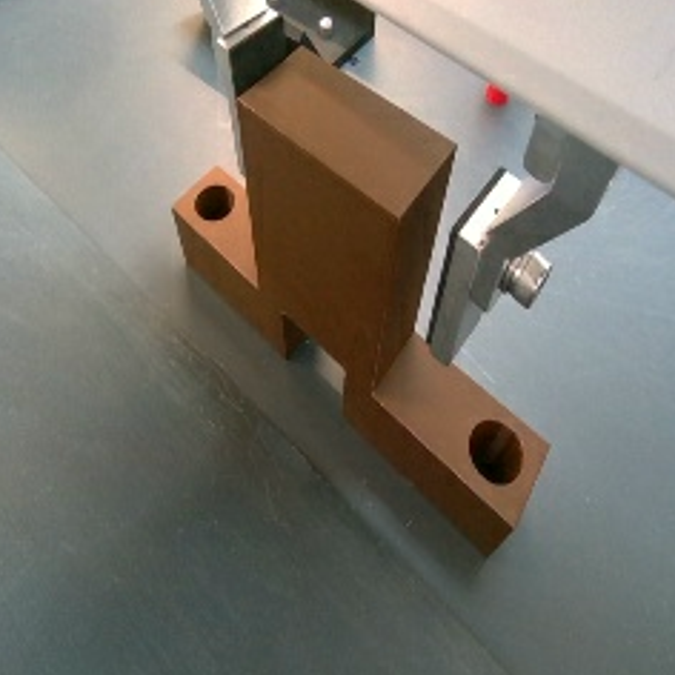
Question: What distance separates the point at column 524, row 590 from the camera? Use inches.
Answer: 6.9

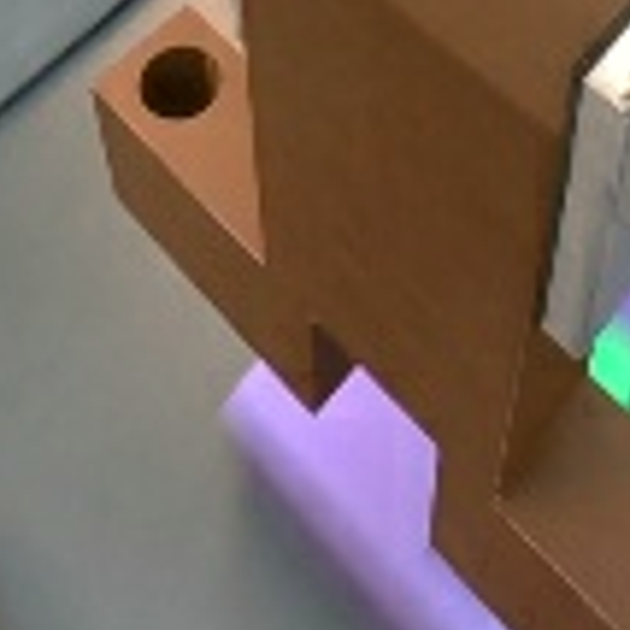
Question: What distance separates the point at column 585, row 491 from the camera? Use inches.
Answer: 6.7

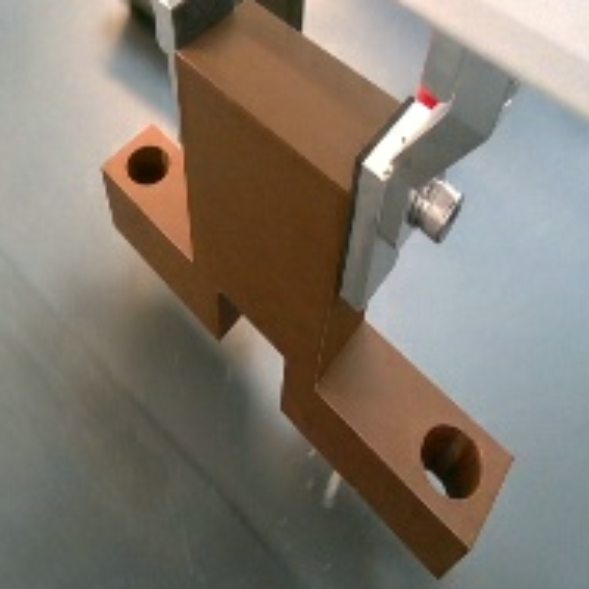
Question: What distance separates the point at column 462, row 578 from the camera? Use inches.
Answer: 7.9

